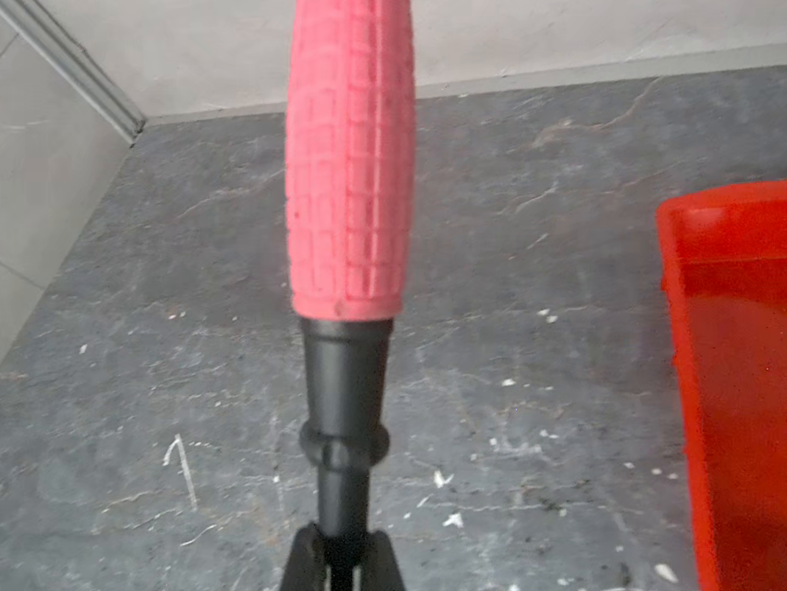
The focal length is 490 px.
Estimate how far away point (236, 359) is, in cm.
45.7
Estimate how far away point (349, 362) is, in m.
0.08
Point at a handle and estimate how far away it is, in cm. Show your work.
Location: (350, 120)
Edge pixels: (286, 133), (414, 136)
Size in pixels = √((414 − 286)² + (136 − 133)²) = 128 px
Real size ≈ 2.0 cm
Distance from the camera = focal length × real size / size in pixels = 490 × 2.0 / 128 = 7.7 cm
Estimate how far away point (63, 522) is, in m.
0.45
